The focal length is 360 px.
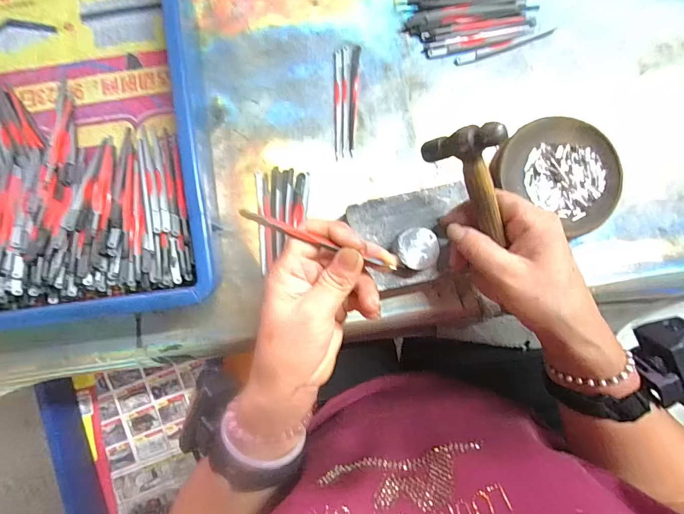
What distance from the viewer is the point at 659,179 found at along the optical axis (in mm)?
350

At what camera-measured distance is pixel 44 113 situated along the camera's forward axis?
0.359 m

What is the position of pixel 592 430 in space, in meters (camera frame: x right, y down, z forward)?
(0.195, 0.135, 0.280)

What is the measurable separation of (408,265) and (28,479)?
46.12 inches

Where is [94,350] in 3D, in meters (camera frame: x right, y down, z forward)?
(-0.240, 0.090, 0.350)

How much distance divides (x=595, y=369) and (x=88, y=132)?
48.5cm

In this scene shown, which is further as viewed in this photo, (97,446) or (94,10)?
(97,446)

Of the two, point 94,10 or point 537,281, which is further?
point 94,10

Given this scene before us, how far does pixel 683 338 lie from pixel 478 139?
20.0cm

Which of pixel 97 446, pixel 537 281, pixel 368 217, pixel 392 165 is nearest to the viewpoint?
pixel 537 281

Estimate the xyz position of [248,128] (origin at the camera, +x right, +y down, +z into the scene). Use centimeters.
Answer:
(-9.4, -12.8, 36.1)

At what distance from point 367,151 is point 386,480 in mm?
283

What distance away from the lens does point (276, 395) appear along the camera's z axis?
0.776 feet

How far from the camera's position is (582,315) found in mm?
245

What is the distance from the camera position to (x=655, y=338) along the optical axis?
0.854ft

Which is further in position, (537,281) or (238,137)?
(238,137)

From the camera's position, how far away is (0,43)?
14.49 inches

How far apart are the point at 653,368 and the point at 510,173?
0.190m

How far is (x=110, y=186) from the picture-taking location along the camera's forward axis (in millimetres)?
323

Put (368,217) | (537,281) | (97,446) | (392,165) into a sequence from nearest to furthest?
(537,281) → (368,217) → (392,165) → (97,446)

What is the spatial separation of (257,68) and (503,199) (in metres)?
0.270

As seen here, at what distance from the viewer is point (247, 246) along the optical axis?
0.355 m

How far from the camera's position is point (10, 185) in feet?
1.087
